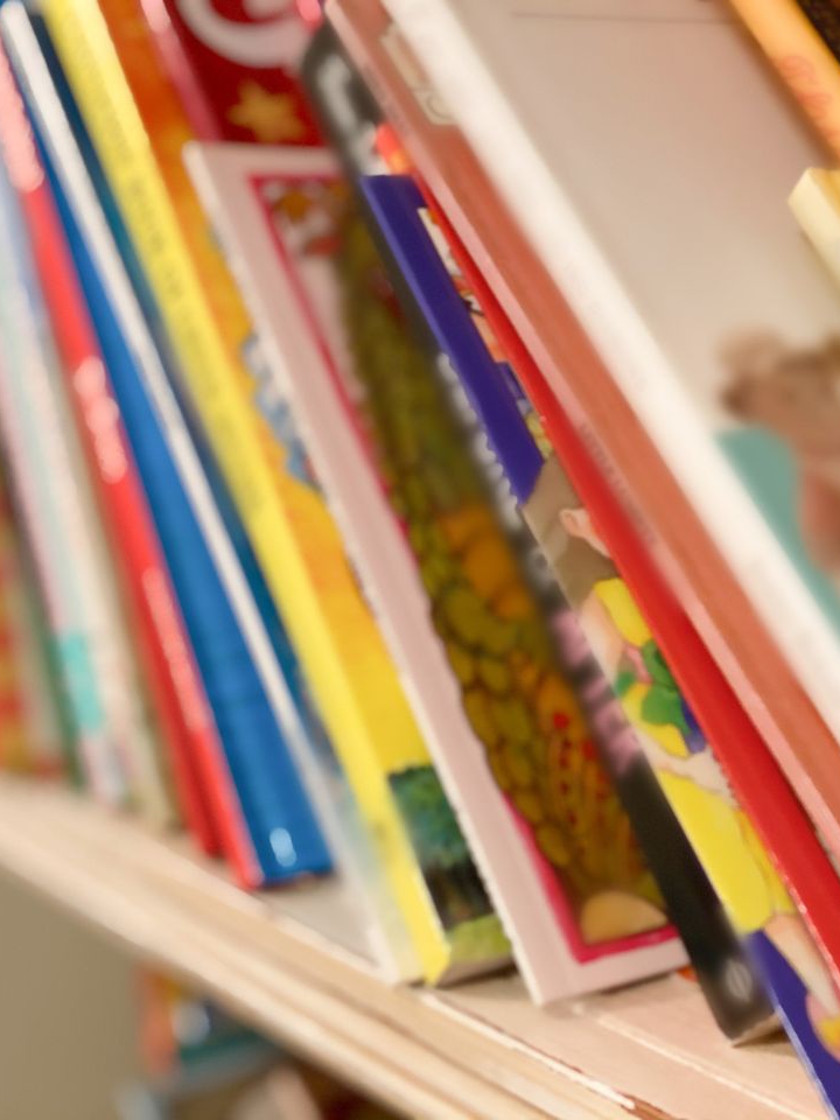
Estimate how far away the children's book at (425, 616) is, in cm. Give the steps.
Edge pixels: (263, 147), (613, 988)
Physical span ≈ 29.7 cm
Span in pixels = √((613 − 263)² + (988 − 147)²) = 911 px
Focal length ≈ 1190 px
Distance from the camera = focal length × physical span / span in pixels = 1190 × 29.7 / 911 = 38.8 cm
